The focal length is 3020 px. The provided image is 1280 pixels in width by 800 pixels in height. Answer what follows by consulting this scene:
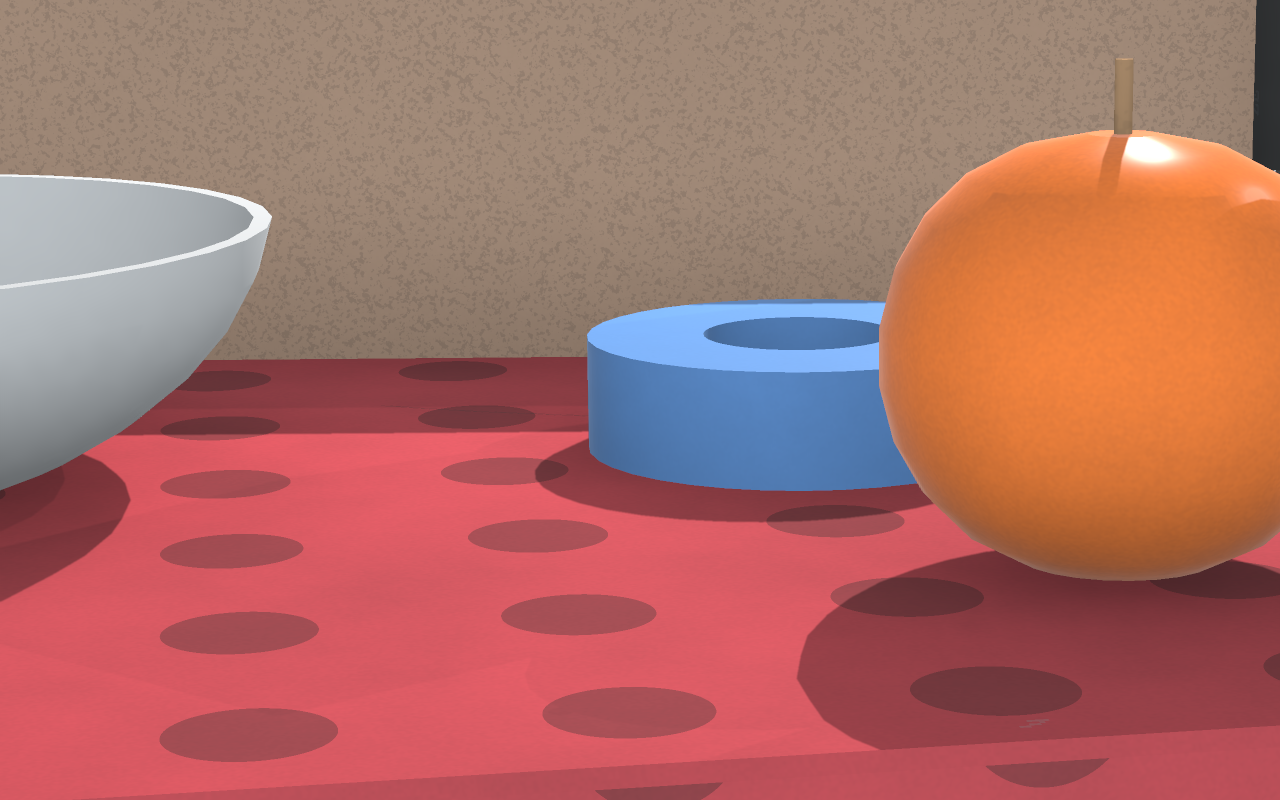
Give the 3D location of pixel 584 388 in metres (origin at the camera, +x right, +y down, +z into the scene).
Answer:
(-0.010, -0.002, 0.561)

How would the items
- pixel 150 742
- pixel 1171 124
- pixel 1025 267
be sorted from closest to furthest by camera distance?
pixel 150 742 < pixel 1025 267 < pixel 1171 124

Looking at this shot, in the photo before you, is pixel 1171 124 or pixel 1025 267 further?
pixel 1171 124

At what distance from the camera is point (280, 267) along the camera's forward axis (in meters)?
0.591

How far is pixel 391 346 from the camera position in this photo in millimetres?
593

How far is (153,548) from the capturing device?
444 mm

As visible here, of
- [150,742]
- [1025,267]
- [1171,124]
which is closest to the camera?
[150,742]

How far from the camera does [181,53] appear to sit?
58.3cm

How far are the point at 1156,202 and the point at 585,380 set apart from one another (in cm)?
19.4

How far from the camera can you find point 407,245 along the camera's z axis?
0.589 metres

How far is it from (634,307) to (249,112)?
84 mm

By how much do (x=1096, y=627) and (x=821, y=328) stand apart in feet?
0.447

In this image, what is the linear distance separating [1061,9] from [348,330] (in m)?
0.152

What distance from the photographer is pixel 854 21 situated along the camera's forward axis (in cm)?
57.9

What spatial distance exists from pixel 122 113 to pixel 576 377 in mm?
103

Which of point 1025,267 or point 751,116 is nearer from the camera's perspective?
point 1025,267

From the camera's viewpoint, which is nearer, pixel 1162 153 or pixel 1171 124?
pixel 1162 153

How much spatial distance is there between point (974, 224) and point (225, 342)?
0.231m

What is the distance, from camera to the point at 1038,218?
0.395m

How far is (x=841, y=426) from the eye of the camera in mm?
473

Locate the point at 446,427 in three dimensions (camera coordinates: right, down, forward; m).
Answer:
(-0.034, 0.005, 0.527)

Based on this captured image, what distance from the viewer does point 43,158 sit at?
58.8cm

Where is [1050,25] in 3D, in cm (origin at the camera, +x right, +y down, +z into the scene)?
(7.9, -7.2, 57.8)
